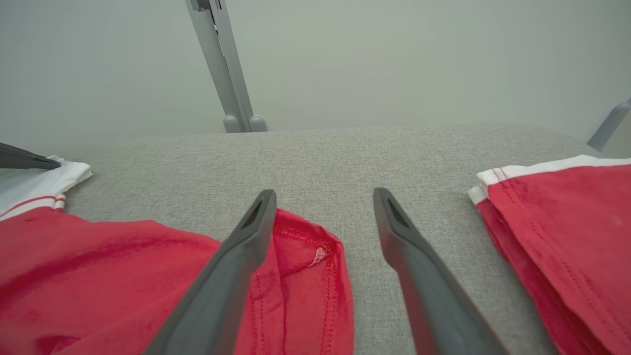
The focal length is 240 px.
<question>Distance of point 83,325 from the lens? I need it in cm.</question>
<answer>13.0 centimetres</answer>
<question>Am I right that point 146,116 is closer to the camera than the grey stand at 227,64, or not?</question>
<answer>no</answer>
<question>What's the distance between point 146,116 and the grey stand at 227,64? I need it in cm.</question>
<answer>28.0 centimetres</answer>
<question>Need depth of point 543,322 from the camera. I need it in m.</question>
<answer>0.133 metres</answer>
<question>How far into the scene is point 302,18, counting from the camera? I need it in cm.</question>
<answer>46.8 centimetres</answer>
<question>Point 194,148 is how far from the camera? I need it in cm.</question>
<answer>30.1 centimetres</answer>
